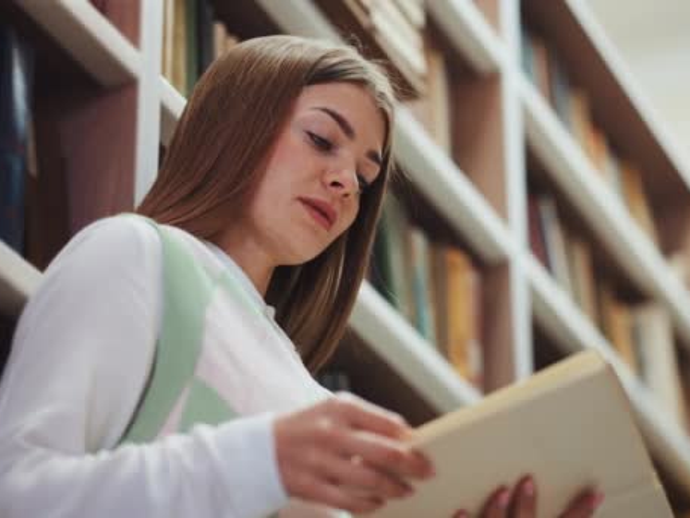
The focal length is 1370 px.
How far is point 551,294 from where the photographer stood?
8.57ft

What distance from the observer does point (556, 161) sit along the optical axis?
283cm

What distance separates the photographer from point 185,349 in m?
1.13

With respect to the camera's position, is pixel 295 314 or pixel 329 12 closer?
pixel 295 314

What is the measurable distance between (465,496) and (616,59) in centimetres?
223

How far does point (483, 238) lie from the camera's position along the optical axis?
7.94 feet

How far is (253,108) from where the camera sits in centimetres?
138

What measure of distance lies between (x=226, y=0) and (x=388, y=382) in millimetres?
643

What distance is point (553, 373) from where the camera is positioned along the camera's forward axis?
104 centimetres

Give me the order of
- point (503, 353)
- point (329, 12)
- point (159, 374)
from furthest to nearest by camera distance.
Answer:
point (503, 353)
point (329, 12)
point (159, 374)

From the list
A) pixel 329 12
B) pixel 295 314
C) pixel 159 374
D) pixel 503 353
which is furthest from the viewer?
pixel 503 353

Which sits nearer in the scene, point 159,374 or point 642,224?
point 159,374

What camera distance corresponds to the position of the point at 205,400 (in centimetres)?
112

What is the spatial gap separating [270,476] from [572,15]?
2230 mm

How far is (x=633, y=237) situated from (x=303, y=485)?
89.9 inches

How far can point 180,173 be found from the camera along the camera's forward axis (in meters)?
1.36

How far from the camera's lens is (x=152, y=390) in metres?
1.10

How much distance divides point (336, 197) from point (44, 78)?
0.44 meters

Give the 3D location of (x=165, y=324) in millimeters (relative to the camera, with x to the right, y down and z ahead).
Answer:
(-148, 54, 1132)

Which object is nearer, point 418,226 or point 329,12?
point 329,12

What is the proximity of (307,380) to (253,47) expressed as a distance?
1.22 ft

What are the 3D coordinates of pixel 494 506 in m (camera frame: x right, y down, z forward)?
(0.12, 0.20, 1.11)

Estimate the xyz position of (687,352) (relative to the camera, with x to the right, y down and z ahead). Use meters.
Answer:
(0.88, 0.24, 3.49)
